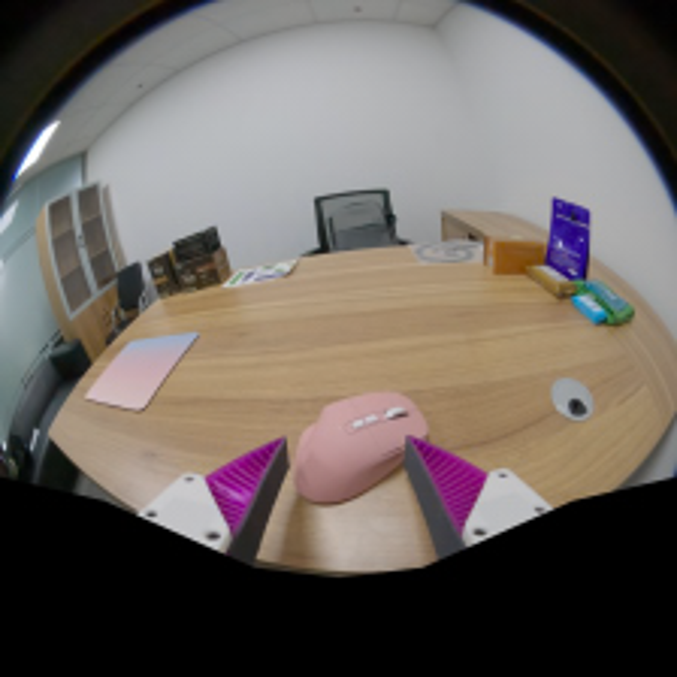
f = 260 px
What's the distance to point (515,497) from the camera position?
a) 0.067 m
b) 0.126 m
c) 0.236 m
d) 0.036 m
a) 0.067 m

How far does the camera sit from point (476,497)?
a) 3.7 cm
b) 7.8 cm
b) 7.8 cm

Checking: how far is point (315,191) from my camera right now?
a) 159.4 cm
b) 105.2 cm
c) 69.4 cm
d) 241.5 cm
a) 159.4 cm

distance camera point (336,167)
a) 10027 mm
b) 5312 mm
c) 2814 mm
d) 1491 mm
d) 1491 mm

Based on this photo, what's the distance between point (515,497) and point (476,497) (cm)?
1.7 cm

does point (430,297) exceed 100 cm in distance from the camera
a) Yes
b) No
b) No

